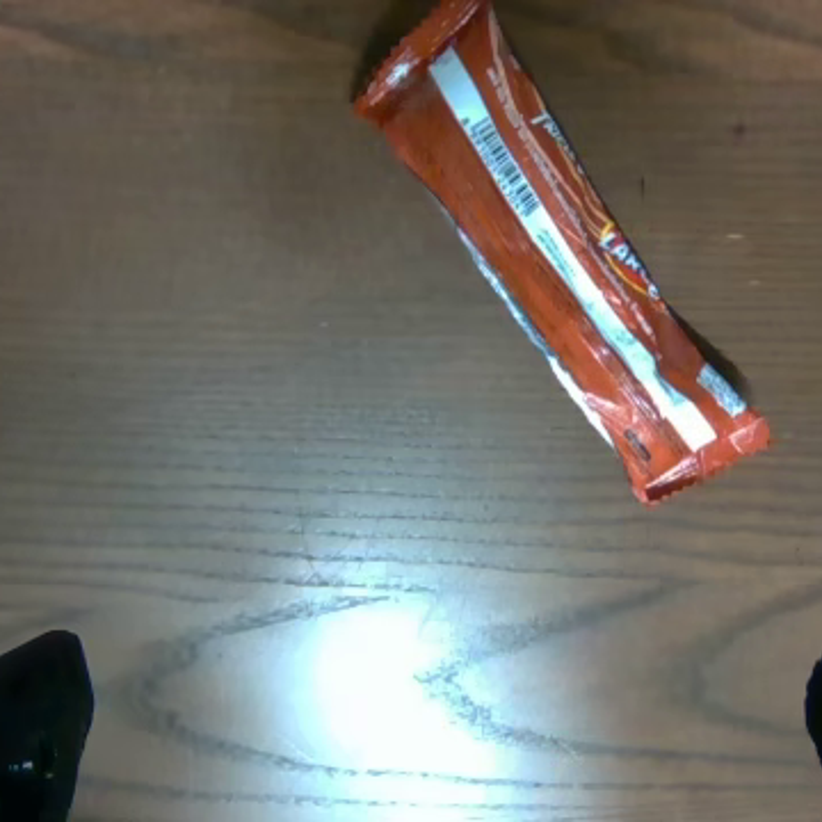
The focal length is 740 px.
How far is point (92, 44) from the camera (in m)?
0.222
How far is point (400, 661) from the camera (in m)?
0.275
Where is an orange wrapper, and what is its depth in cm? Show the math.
Location: (453, 101)
Edges: (498, 293), (611, 219)
Size in pixels = √((611 - 498)² + (293 - 219)²) = 135 px
True size ≈ 4.4 cm
Depth = focal length × true size / size in pixels = 740 × 4.4 / 135 = 24.1 cm
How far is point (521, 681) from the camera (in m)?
0.283
